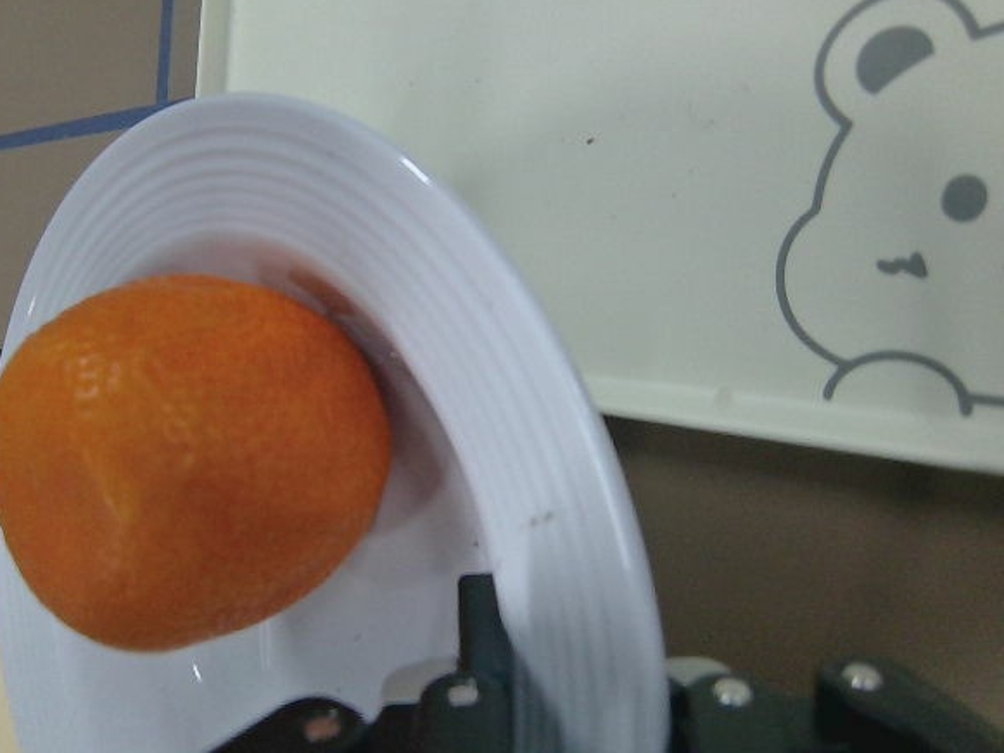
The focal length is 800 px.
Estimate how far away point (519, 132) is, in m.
0.257
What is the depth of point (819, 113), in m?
0.202
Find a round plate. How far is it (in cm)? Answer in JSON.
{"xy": [265, 190], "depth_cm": 15.5}
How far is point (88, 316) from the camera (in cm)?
15.2
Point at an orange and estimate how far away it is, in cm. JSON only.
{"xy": [187, 429], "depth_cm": 14.0}
